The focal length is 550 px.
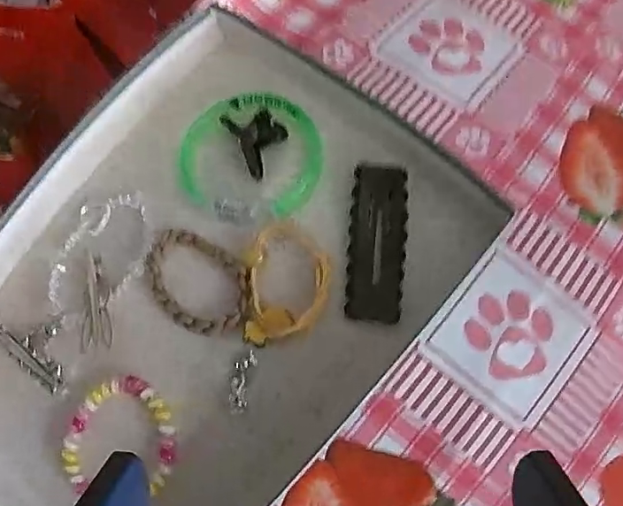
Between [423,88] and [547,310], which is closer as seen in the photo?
[547,310]

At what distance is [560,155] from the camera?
0.285 metres

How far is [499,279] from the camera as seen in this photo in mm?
269

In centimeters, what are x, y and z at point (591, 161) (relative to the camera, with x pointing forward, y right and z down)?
(28.1, 16.0, -5.6)

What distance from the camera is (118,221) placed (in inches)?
11.57

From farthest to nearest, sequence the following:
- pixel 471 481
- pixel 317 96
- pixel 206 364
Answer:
pixel 317 96, pixel 206 364, pixel 471 481

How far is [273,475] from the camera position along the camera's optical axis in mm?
248

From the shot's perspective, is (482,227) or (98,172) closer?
(482,227)

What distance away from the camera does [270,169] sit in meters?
0.290

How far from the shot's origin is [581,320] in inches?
10.13

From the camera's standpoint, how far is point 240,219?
0.934 ft

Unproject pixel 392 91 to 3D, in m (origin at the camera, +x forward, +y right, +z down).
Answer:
(0.306, 0.046, -0.095)

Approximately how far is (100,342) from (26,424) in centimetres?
6.9

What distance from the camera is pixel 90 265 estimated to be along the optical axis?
0.932ft

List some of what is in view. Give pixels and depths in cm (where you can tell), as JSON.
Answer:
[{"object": "black snap clip", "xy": [377, 245], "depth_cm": 27.0}, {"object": "green bangle", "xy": [309, 165]}, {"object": "shallow white tray", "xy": [26, 210], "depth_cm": 28.1}, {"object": "pink-yellow bead bracelet", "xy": [119, 422]}]

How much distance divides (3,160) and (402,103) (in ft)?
1.385

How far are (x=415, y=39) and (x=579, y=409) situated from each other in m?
0.234

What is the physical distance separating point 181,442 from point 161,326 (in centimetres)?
6.1
